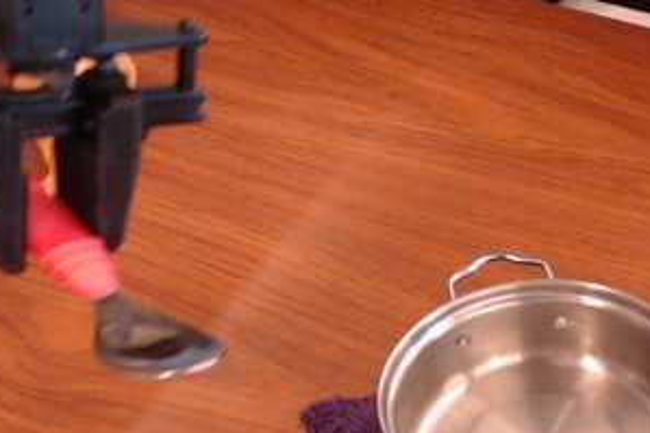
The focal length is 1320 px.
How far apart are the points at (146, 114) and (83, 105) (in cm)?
1.8
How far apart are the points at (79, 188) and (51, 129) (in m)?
0.029
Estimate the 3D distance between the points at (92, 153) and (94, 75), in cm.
2.5
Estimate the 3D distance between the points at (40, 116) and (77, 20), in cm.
3.1
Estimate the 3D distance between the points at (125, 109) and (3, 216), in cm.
4.6
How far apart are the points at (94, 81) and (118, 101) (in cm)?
1.6
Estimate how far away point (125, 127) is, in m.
0.387
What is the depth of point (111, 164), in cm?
38.9
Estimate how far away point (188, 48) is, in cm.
40.2
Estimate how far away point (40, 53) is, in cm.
36.3
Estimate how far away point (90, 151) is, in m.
0.405
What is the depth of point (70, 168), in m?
0.410
